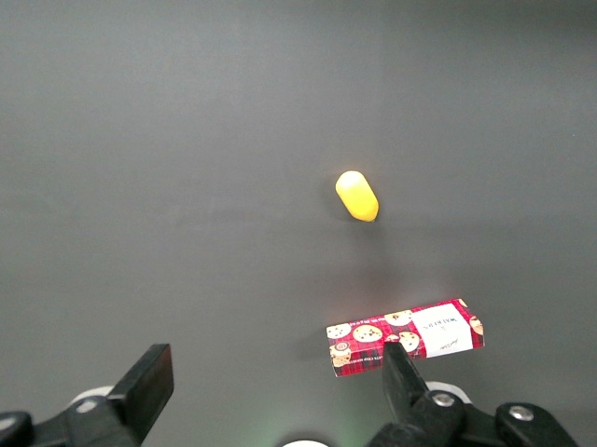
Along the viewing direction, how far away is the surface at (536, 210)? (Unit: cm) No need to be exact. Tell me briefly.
Somewhere near 59 cm.
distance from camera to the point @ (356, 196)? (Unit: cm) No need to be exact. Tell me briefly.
Roughly 54 cm from the viewpoint.
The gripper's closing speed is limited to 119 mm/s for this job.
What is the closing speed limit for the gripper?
The closing speed limit is 119 mm/s.
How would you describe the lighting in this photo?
Dim and soft
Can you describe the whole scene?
A small yellow rounded object and a red patterned box with bear faces and a white label sit on a plain dark grey surface. Black gripper parts reach in from the bottom left and bottom right, and part of a white round shape shows at the bottom edge.
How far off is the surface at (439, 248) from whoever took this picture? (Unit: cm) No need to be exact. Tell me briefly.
Roughly 60 cm.
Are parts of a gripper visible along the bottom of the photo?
Yes, they are
